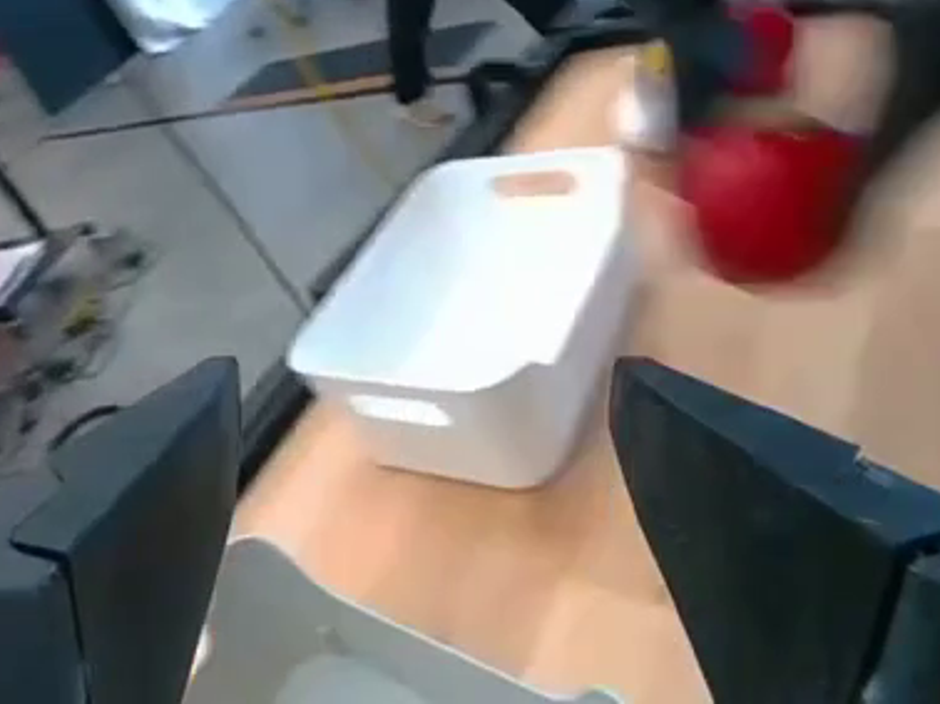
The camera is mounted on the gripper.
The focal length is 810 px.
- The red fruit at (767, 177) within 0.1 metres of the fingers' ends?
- no
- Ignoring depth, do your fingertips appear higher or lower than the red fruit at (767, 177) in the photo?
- In the photo, the fingertips appear lower than the red fruit at (767, 177).
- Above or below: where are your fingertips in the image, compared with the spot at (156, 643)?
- The fingertips appear above the spot at (156, 643) in the image.
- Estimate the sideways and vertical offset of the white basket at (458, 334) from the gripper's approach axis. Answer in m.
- To line the gripper up with the white basket at (458, 334) in its own frame, it should move 0.051 metres to the right and 0.165 metres down.
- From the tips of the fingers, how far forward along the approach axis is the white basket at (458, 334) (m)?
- The forward distance from the fingertips along the approach axis to the white basket at (458, 334) is 0.378 metres.
